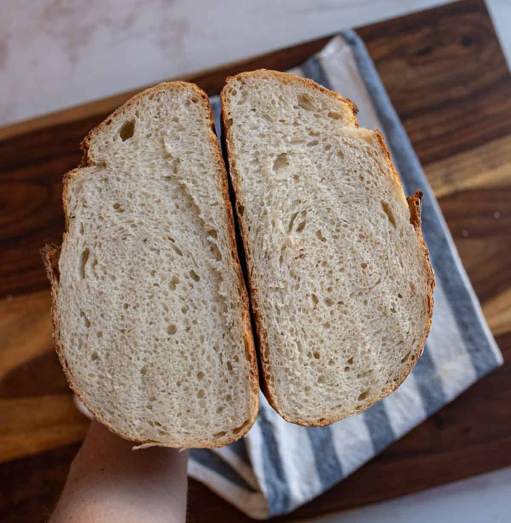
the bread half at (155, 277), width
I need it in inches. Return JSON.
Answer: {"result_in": 3.7}
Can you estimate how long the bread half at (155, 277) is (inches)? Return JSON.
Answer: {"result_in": 7.0}
